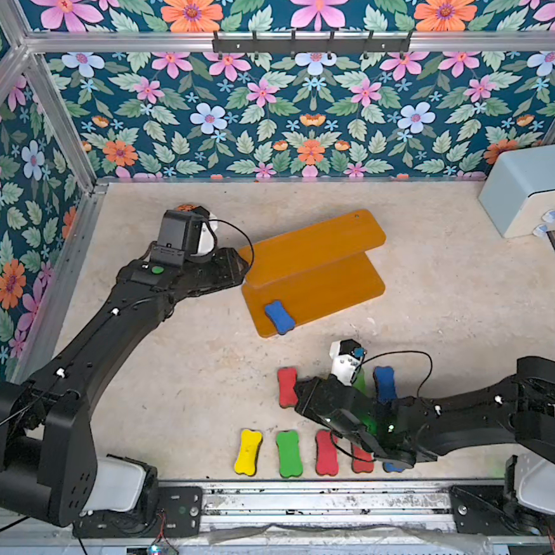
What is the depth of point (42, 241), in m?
1.073
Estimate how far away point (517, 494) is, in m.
0.630
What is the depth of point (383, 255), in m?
1.087
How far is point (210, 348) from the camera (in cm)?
93.9
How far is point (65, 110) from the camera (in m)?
1.097
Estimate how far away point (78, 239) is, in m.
1.160
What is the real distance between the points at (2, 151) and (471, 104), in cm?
103.1
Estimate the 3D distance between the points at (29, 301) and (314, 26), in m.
0.845
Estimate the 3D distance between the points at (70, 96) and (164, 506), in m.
0.866
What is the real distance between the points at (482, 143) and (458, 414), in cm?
81.7
